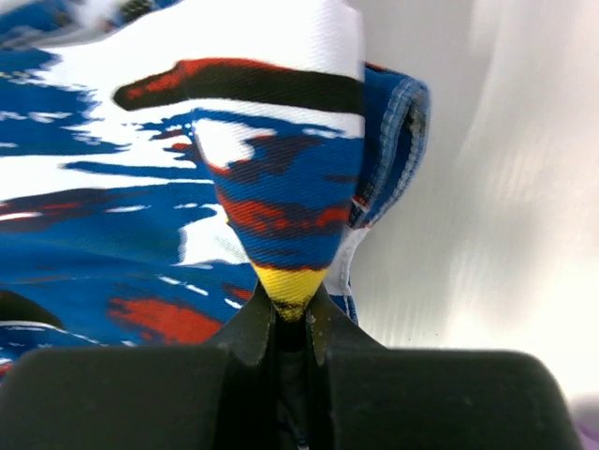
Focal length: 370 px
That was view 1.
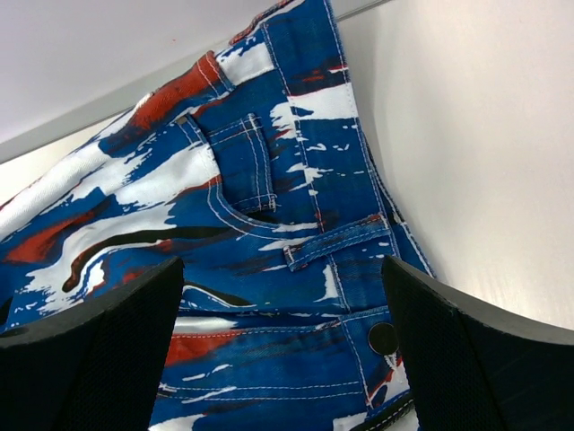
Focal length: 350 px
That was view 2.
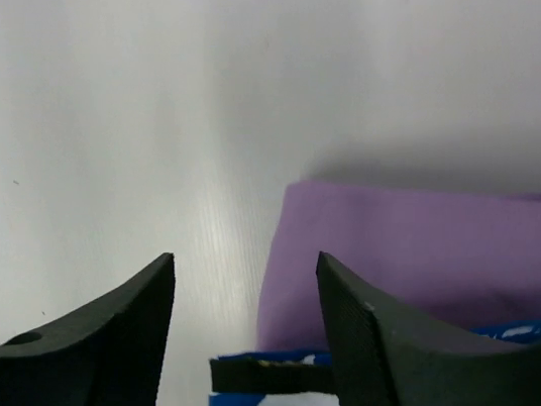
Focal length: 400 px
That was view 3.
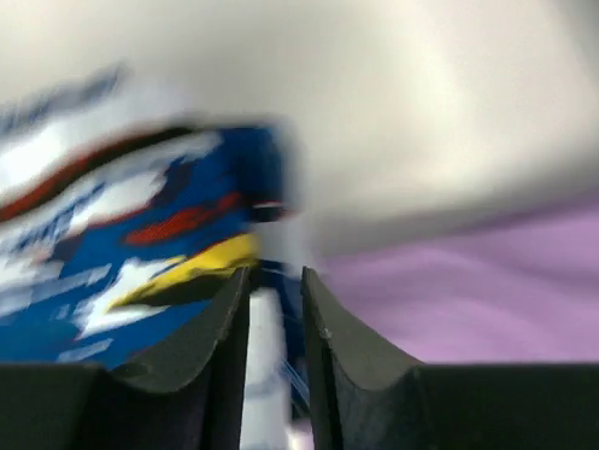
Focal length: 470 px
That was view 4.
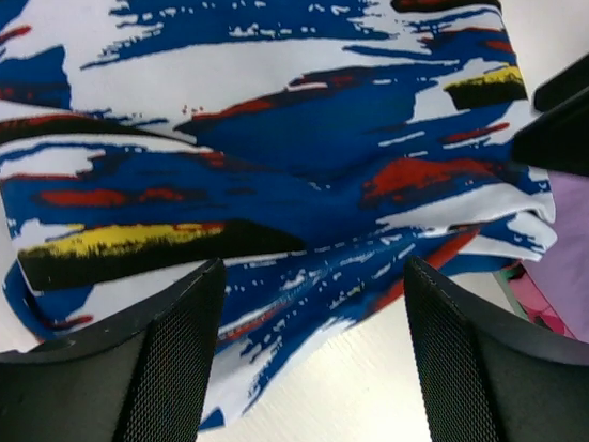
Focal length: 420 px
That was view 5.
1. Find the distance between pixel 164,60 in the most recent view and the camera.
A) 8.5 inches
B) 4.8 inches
A
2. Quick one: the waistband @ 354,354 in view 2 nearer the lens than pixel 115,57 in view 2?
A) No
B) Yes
B
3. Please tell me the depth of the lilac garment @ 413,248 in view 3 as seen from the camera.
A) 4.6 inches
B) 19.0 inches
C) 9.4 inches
C
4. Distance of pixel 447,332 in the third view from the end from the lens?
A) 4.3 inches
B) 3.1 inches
B
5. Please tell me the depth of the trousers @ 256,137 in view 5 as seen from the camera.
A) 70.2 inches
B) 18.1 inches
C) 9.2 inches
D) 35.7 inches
C
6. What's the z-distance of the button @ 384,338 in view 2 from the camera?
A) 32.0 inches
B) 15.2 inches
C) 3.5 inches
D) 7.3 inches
D
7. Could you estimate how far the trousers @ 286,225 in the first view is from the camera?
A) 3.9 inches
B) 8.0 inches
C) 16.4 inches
A
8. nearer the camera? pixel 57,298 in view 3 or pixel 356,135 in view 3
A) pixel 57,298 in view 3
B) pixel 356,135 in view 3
B
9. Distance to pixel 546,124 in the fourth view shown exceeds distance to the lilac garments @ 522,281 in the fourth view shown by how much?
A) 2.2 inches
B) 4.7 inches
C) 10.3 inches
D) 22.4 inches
A
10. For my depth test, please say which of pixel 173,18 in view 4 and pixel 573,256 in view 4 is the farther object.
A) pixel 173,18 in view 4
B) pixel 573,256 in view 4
A
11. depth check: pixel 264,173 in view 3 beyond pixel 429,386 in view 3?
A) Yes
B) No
A
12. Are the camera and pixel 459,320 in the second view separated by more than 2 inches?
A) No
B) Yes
B
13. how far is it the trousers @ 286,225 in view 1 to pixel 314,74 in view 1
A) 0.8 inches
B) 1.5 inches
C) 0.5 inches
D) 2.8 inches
B
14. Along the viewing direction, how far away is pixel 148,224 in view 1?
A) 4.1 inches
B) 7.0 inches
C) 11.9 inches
B
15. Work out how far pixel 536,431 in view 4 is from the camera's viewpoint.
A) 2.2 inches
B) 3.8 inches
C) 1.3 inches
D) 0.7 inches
C
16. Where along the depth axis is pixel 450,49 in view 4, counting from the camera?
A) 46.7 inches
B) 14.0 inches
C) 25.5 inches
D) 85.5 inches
B
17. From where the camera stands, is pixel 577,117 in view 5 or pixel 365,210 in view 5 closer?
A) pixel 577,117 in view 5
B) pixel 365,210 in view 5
A
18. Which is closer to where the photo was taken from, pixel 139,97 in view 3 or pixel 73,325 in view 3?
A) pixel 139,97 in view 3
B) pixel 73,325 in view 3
B
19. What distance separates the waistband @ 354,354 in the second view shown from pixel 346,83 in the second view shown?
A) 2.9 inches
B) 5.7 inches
B
